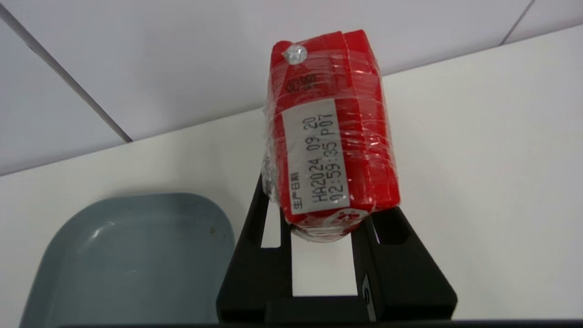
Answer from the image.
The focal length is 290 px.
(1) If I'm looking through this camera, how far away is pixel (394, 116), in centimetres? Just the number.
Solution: 28.5
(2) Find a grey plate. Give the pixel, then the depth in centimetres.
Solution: (132, 255), 22.6cm
